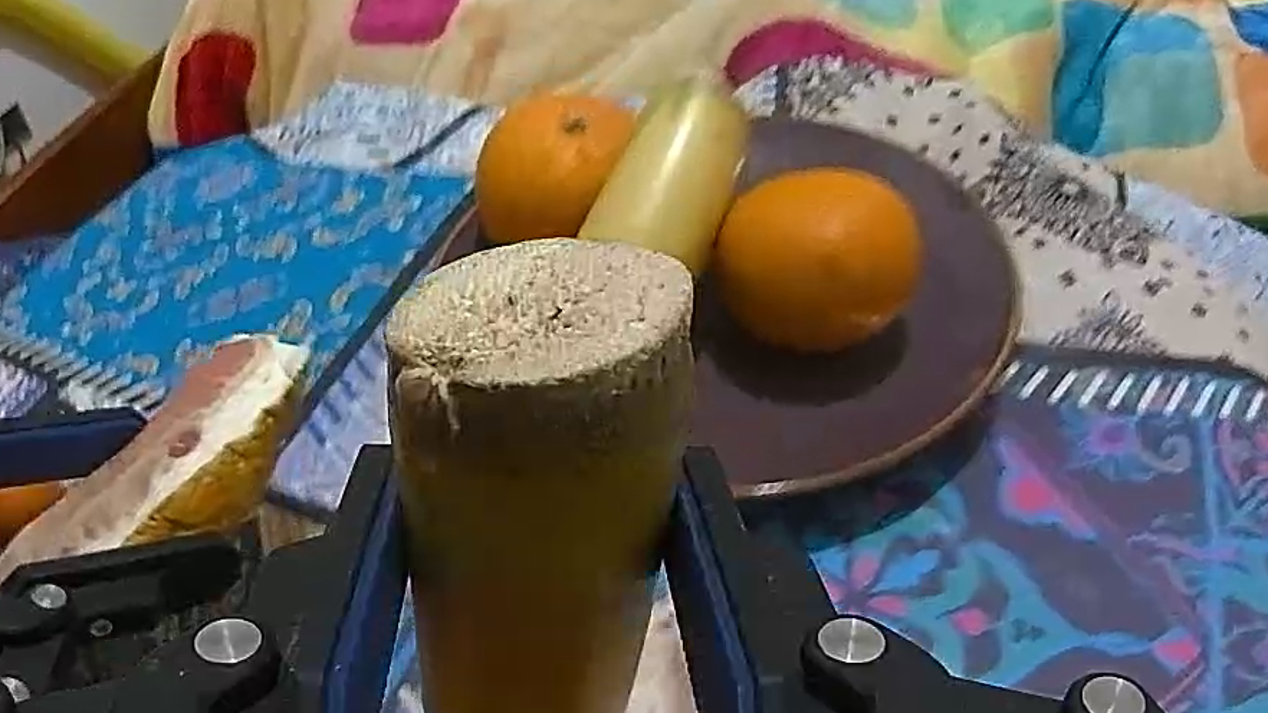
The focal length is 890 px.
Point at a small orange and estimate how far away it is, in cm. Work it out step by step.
Position in the image: (821, 249)
Endpoints: (816, 168), (816, 351)
Span in pixels = 351 - 168 = 183 px
Actual span ≈ 5.4 cm
Depth = focal length * actual span / span in pixels = 890 * 5.4 / 183 = 26.3 cm
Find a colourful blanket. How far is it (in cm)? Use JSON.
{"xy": [1260, 16], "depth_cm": 48.2}
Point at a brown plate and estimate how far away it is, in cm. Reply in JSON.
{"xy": [788, 424], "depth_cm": 24.5}
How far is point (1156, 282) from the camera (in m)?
0.26
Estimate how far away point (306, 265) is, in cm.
35.6
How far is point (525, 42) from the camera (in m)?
0.58
